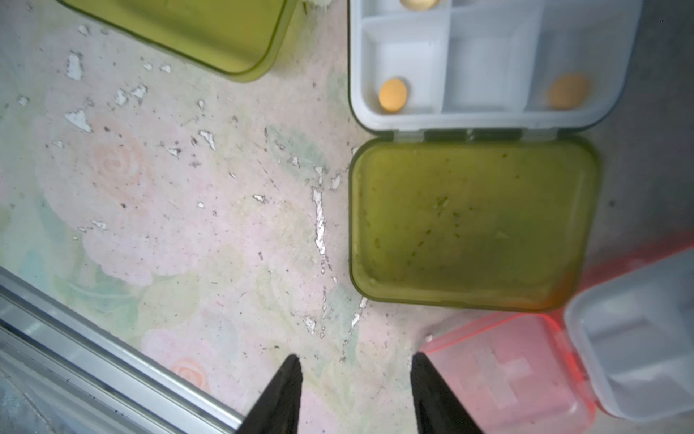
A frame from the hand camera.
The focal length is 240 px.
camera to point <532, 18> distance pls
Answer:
0.088 metres.
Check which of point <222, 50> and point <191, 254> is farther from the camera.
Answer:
Point <191, 254>.
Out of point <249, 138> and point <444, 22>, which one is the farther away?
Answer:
Point <249, 138>.
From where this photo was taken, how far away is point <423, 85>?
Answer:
0.105 metres.
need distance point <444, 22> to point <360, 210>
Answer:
0.077 metres.
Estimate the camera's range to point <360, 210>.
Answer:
0.122 metres.
